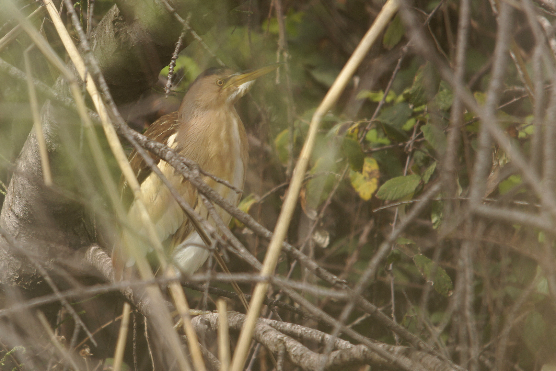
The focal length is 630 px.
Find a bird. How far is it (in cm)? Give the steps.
Location: (200, 145)
Opposite edges: (130, 277), (235, 73)
Size in the image = √((235 - 130)² + (277 - 73)²) = 229 px
Actual size ≈ 23.0 cm
Depth = focal length · actual size / size in the image = 630 · 23.0 / 229 = 63.3 cm
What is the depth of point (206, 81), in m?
0.657
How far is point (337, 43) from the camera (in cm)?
78.9
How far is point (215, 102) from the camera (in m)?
0.655
